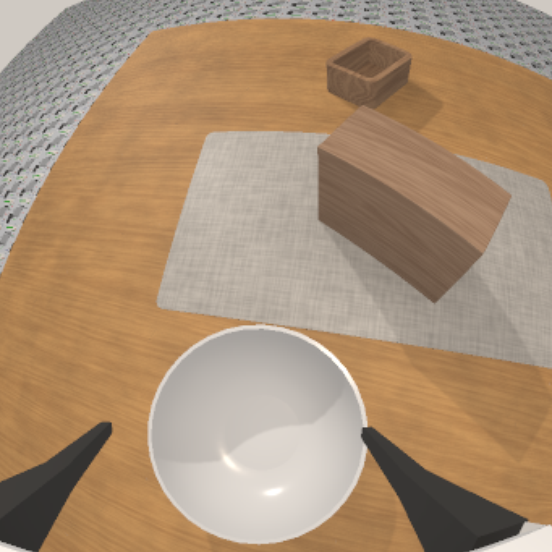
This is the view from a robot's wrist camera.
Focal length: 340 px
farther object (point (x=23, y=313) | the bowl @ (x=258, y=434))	point (x=23, y=313)
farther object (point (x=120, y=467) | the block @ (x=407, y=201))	point (x=120, y=467)
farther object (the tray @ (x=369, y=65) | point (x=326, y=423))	tray @ (x=369, y=65)
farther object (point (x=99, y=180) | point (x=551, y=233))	point (x=99, y=180)
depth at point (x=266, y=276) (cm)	30.2
